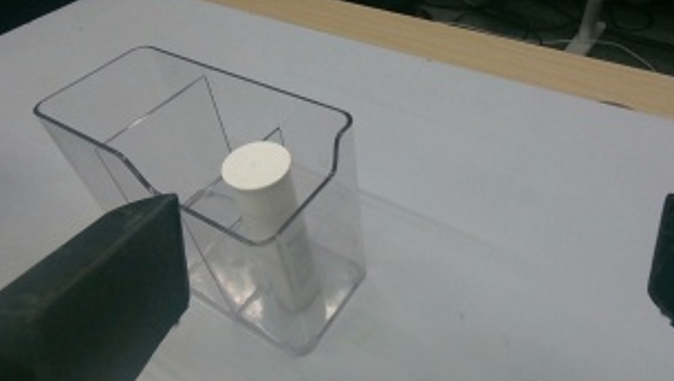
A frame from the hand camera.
The camera sees the white cylindrical tube at [269, 214] at a depth of 183 millimetres.
Measured point to point, pixel [606, 172] and the white cylindrical tube at [269, 214] are 212 millimetres apart.
The distance between the lens and pixel [340, 327] is 231 millimetres.
From the camera's viewpoint, the closer of pixel [238, 203] and pixel [318, 360] is pixel [238, 203].
